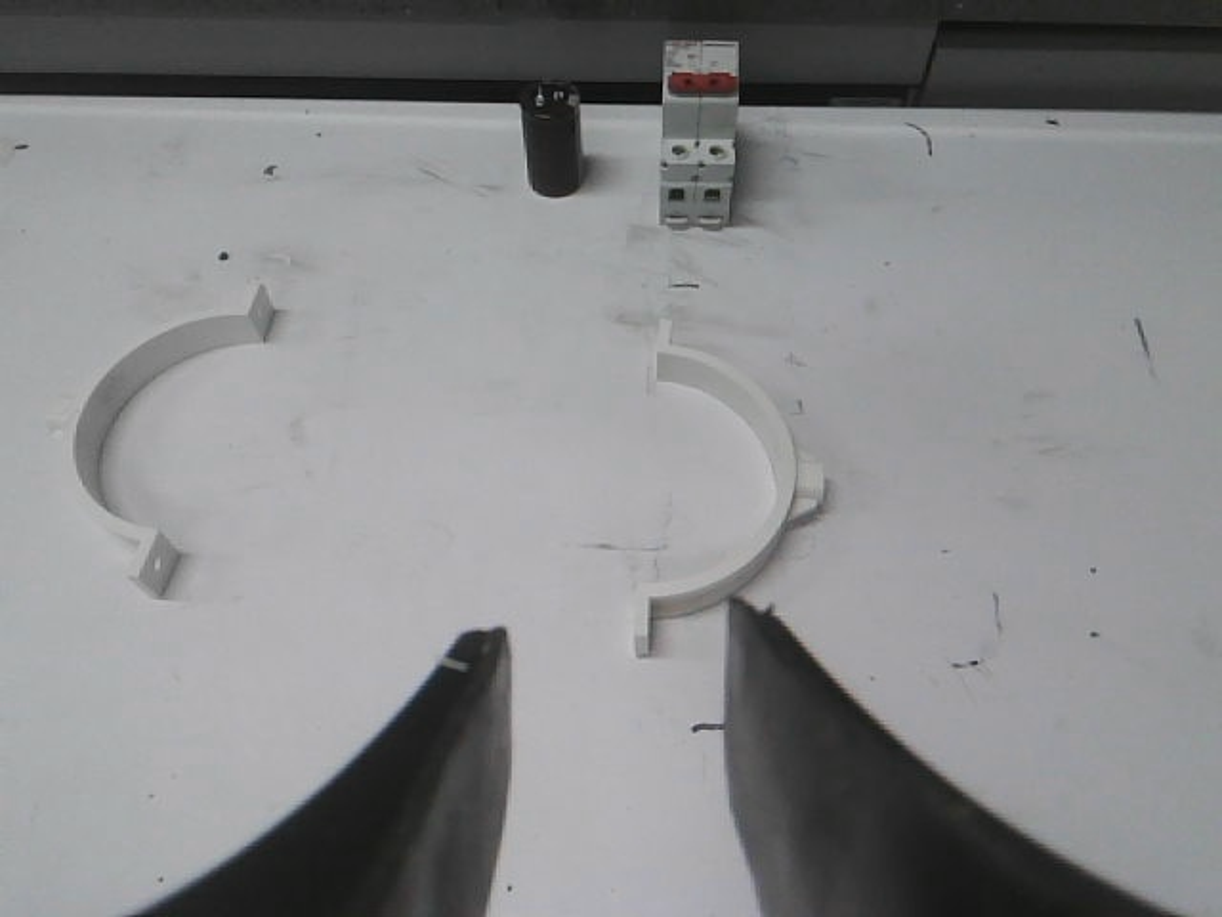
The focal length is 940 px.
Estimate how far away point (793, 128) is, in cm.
52.0
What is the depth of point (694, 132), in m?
0.449
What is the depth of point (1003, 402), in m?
0.417
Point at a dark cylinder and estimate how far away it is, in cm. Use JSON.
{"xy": [548, 104], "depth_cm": 45.7}
